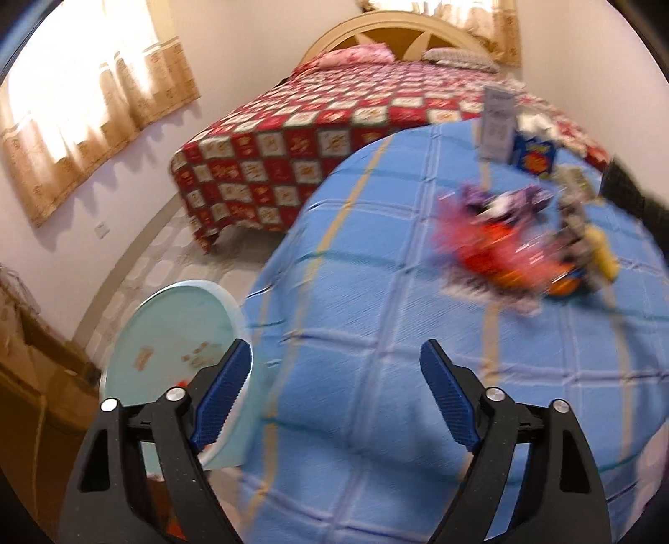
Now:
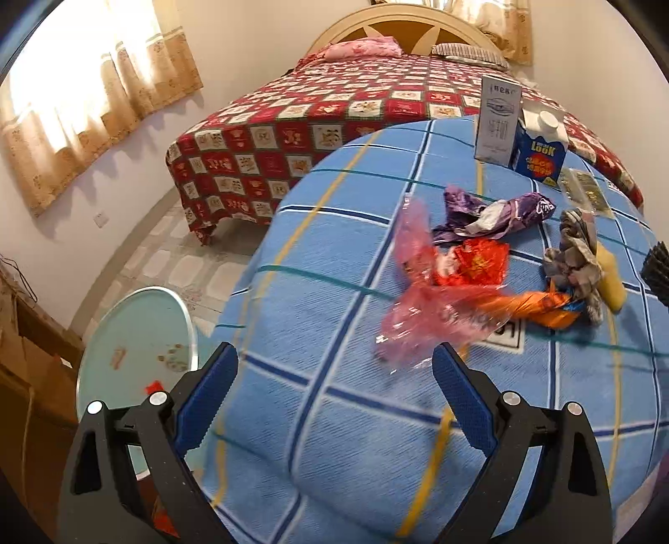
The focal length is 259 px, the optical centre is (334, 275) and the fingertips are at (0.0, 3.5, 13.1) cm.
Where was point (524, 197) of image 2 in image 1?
[525, 189]
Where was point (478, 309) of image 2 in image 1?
[501, 279]
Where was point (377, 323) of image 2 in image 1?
[423, 293]
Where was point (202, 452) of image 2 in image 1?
[247, 439]
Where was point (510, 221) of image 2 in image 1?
[517, 209]
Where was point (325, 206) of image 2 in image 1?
[358, 199]
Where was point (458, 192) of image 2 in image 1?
[470, 187]
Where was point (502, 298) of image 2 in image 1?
[518, 269]
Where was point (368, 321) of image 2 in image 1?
[416, 291]
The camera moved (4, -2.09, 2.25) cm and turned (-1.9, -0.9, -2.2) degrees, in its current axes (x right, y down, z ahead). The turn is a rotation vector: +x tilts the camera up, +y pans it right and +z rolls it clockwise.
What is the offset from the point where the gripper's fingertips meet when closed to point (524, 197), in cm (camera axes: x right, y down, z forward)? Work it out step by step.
Match in image 1: (525, 189)
Lens distortion: too large to triangulate
Depth by eye ≈ 18.4 cm
Right of the camera ≈ 17.5 cm
Down from the camera ≈ -7.2 cm
Offset = (right, down, depth) − fingertips = (17.5, -7.2, 18.4) − (0.0, 3.5, 13.1) = (17.5, -10.7, 5.3) cm
Between the fingers? no
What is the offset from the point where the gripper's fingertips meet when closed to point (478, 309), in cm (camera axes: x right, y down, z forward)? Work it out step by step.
Match in image 1: (501, 279)
Lens distortion: large, but it has little effect on this depth
Without the rotation = (501, 279) rotated by (1.9, 0.9, 2.2) degrees = (507, 277)
Disparity in y = 277 − 309 = -32 px
Pixels from centre = 277 − 275 = 2 px
Depth = (focal length × move down − pixels from centre × move ahead) / disparity = (259 × (-2.09) − 2 × 2.25) / (-32) = (-541.31 − 4.5) / (-32) = -545.81 / (-32) = 17.1 cm
Right of the camera ≈ 10.7 cm
Down from the camera ≈ 2.5 cm
Offset = (right, down, depth) − fingertips = (10.7, 2.5, 17.1) − (0.0, 3.5, 13.1) = (10.7, -1.0, 4.0) cm
Between the fingers? no
